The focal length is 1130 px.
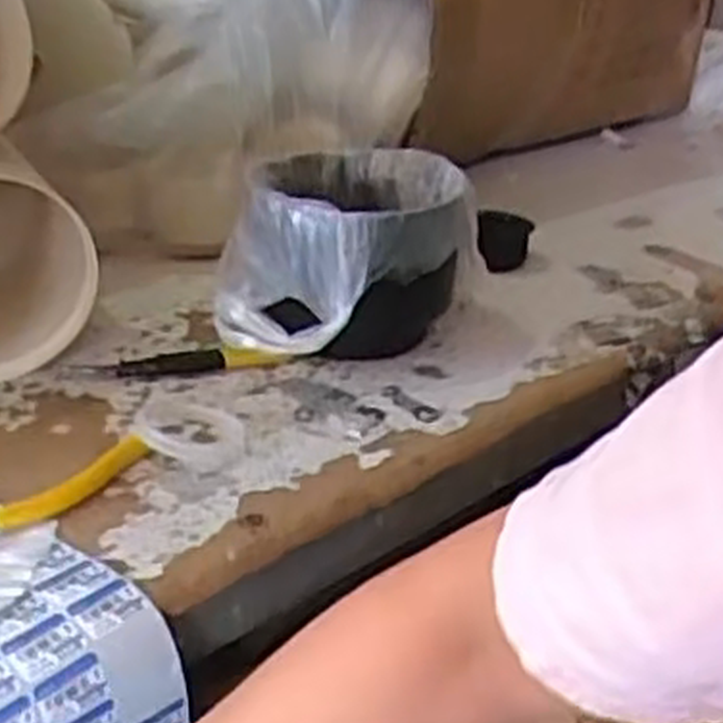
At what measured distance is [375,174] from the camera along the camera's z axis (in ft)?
2.67

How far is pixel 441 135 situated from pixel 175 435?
52.2 cm

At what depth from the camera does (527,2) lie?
103.0 cm

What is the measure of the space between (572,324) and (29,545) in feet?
1.43

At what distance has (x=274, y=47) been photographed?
905 millimetres

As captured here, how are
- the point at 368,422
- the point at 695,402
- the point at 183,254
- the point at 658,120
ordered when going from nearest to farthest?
the point at 695,402 → the point at 368,422 → the point at 183,254 → the point at 658,120

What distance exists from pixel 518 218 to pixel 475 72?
0.533 feet

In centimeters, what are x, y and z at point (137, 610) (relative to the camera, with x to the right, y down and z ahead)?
(-10.4, 11.5, 52.0)

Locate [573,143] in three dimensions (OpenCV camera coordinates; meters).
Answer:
(0.237, -0.243, 1.275)

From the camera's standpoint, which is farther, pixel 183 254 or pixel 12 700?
pixel 183 254

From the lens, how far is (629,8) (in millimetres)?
1199

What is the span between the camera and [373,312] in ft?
2.39

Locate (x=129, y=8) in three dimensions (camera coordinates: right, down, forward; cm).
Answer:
(-20.6, -31.3, 101.7)

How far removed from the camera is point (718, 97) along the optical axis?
4.693 ft

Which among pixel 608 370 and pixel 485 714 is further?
pixel 608 370

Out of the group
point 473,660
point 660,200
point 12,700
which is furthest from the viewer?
point 660,200

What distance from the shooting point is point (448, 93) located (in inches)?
40.64

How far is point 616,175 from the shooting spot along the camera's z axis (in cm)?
123.0

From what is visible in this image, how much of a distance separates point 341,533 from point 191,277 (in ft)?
1.11

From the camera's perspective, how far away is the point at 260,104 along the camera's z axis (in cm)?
95.2

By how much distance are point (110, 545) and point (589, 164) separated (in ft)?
2.77

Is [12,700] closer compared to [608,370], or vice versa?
[12,700]

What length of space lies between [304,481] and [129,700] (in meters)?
0.16
